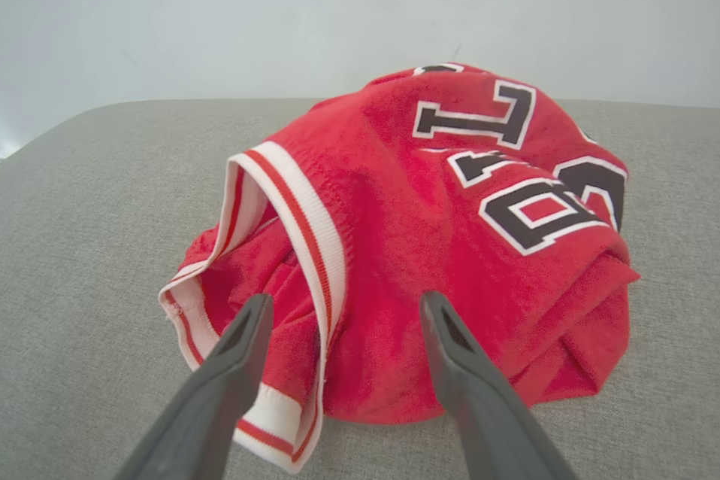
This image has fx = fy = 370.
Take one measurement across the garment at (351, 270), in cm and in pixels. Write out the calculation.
Real span: about 22.6 cm
Edges: (169, 318), (624, 200)
Span in pixels = sqrt((624 - 169)^2 + (318 - 200)^2) = 470 px
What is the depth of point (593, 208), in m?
0.16
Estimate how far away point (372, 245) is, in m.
0.13
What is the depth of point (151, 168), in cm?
33.6
